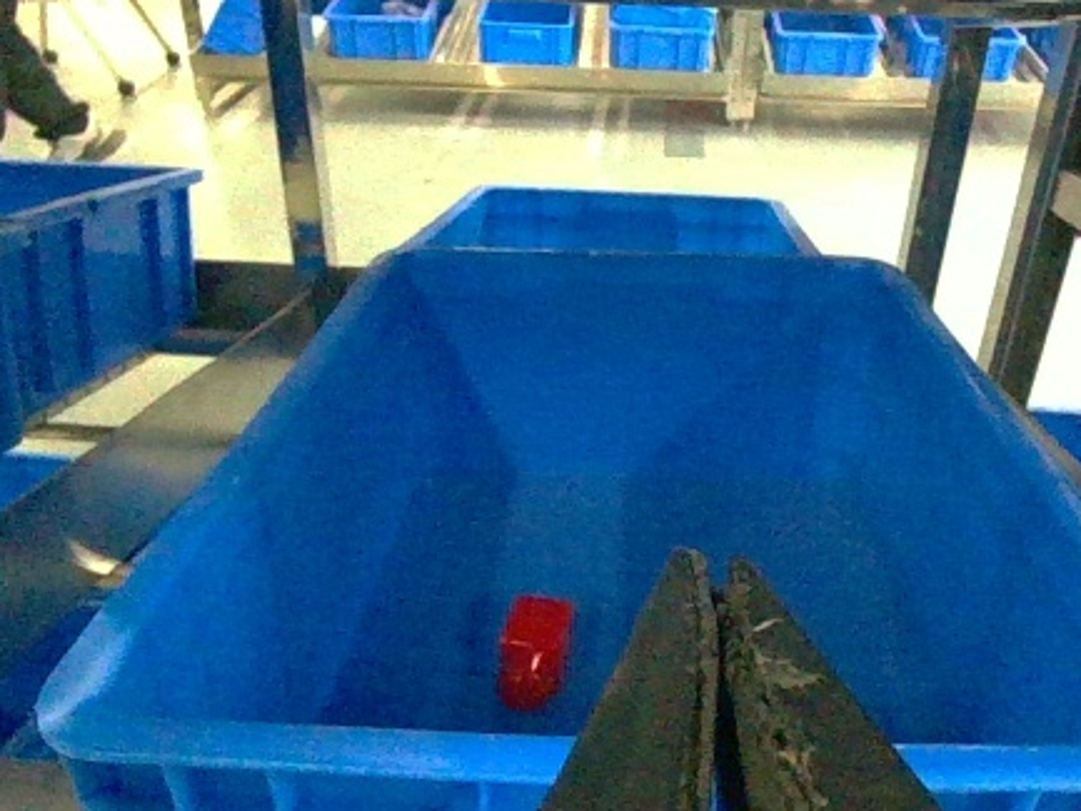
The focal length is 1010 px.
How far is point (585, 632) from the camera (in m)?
0.55
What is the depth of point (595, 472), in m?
0.70
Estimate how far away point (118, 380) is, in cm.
102.5
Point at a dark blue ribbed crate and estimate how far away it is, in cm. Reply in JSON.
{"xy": [290, 744], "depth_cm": 25.0}
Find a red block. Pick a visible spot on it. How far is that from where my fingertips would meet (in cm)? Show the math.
Where the fingertips would meet: at (690, 600), depth ≈ 10.1 cm
Red block: at (533, 650), depth ≈ 47.5 cm
Forward = object depth - fingertip depth = 47.5 - 10.1 = 37.4 cm
Right of the fingertips ≈ -4.1 cm
Down from the fingertips ≈ 10.8 cm
Distance = √(forward² + right² + down²) = √(37.4² + (-4.1)² + 10.8²) = 39.1 cm
